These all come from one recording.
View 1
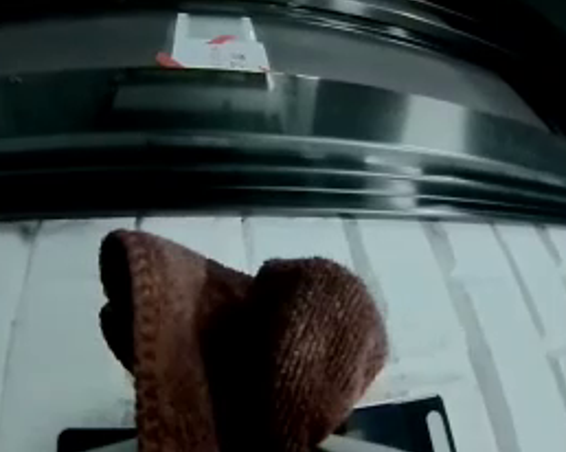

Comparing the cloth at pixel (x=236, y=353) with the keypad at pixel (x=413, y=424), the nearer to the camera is the cloth.
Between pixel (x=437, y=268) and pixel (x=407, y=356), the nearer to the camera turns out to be pixel (x=407, y=356).
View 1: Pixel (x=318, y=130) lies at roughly 195 millimeters from the camera.
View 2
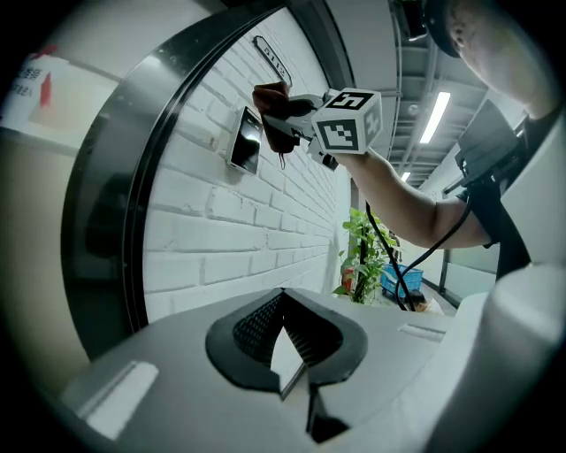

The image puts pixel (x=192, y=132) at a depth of 182 millimeters.
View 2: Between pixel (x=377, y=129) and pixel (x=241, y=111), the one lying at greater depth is pixel (x=241, y=111).
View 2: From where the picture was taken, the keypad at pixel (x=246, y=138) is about 257 millimeters away.
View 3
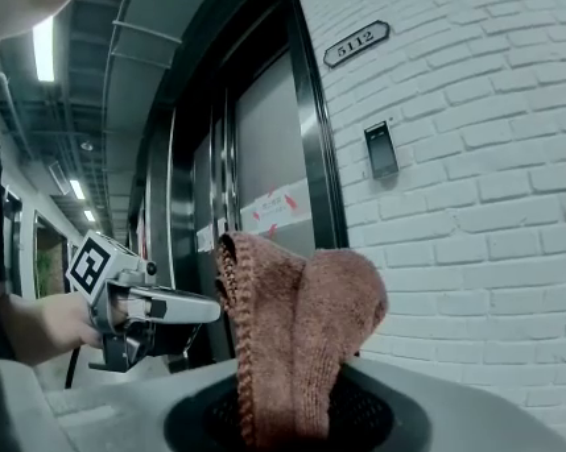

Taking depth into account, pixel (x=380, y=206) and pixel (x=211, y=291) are 1787 millimeters apart.
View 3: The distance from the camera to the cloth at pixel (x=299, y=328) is 68 millimeters.
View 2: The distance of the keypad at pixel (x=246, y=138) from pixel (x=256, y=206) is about 166 millimeters.
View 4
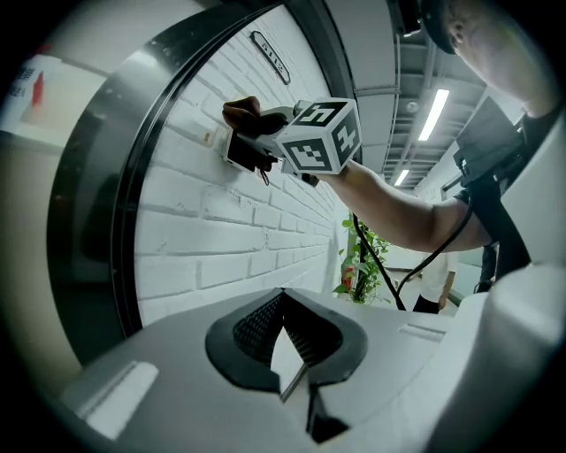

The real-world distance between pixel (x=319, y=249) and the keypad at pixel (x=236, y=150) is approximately 811 millimeters.
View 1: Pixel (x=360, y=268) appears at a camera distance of 193 millimeters.
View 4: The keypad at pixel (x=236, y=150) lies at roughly 229 millimeters from the camera.
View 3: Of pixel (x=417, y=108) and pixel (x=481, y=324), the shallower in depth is pixel (x=481, y=324).
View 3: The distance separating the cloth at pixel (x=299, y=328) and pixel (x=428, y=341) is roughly 540 millimeters.
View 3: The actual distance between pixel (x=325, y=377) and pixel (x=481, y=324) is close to 521 millimeters.
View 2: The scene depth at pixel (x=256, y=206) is 344 millimeters.
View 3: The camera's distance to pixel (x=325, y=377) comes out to 61 millimeters.
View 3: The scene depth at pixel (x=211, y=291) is 1841 millimeters.
